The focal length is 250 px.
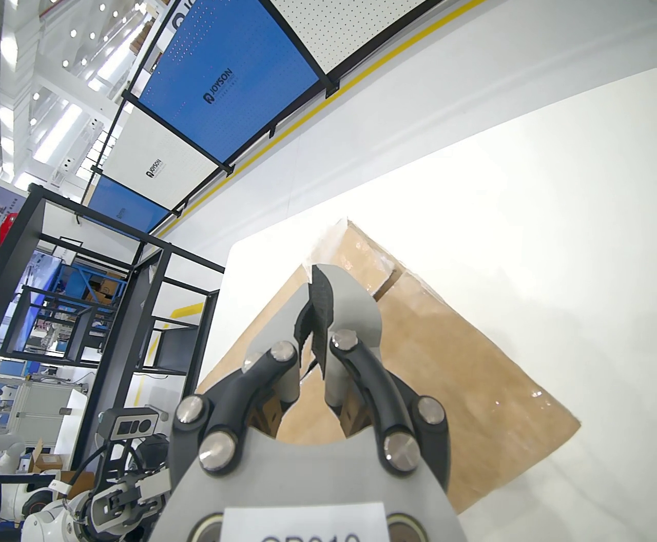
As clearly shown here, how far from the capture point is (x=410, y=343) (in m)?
0.16

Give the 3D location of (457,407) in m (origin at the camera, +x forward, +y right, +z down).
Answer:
(0.144, 0.081, 0.078)

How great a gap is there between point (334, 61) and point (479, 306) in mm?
2104

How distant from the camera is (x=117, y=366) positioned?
711 millimetres

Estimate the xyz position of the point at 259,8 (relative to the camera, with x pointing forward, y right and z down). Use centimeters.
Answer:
(146.2, -38.5, -173.4)

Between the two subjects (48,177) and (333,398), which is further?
(48,177)

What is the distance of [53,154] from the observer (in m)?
3.33

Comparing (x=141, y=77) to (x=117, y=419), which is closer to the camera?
(x=117, y=419)

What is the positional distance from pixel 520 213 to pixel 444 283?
0.13 m

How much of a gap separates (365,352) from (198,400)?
0.05m

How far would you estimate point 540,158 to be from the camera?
30.2cm

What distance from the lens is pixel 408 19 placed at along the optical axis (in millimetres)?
1461

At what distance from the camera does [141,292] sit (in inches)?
32.33

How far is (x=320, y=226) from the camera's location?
1.803ft

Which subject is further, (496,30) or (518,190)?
(496,30)

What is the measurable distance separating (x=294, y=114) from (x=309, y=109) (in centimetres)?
17.7

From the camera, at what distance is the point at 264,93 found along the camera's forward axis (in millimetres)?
1916

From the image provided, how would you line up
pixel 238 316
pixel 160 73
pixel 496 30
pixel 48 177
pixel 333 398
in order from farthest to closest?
pixel 48 177 → pixel 160 73 → pixel 496 30 → pixel 238 316 → pixel 333 398

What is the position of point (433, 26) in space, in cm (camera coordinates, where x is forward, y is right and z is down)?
(143.3, 73.6, -159.7)

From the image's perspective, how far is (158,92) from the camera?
195.9 cm

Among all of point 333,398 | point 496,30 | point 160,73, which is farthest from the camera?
point 160,73

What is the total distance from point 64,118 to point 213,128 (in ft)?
10.32

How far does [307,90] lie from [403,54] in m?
0.74
